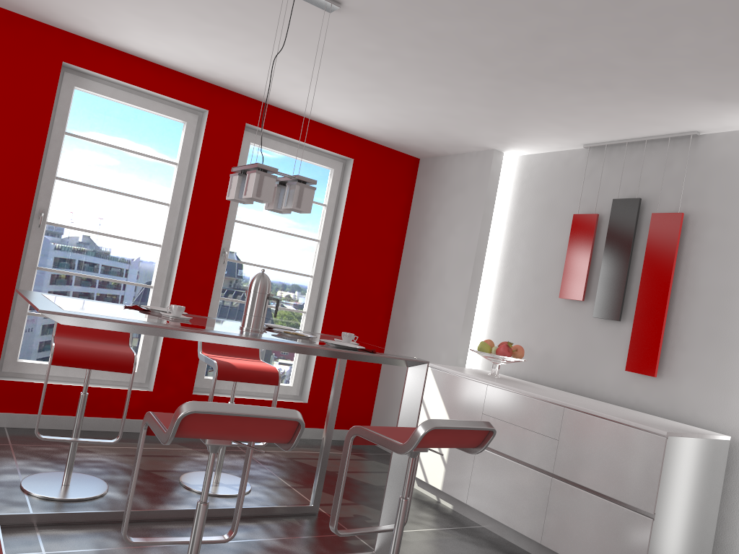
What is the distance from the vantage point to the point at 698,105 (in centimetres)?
347

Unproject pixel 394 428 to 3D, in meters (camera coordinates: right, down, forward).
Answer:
(0.10, 0.61, 2.59)

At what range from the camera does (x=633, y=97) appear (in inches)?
138

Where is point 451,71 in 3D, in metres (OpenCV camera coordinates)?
(0.47, -1.17, 3.64)

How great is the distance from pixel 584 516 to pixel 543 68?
7.71 feet

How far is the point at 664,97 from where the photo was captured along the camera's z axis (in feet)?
11.3

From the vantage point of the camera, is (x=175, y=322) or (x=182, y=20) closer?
(x=175, y=322)

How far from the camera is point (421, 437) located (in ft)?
7.40

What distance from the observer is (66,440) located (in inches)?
123

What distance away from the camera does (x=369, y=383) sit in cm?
571

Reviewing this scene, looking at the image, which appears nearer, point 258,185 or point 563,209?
point 258,185

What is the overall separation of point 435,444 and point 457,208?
10.5ft

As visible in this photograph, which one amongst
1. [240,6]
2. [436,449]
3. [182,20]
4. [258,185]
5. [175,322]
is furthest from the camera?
[436,449]

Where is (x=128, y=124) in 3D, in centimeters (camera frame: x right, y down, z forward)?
(-171, -108, 455)

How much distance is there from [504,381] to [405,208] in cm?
214

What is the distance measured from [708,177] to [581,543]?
2.23 m

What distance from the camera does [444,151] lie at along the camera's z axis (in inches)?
214

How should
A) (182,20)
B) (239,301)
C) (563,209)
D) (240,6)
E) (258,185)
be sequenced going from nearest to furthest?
(258,185) < (240,6) < (182,20) < (563,209) < (239,301)

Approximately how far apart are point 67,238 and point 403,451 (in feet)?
10.3

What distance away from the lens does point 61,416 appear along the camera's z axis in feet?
14.1

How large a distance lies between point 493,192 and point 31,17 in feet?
11.3

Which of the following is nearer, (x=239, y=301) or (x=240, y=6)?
(x=240, y=6)

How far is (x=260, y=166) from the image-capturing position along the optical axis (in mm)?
2777
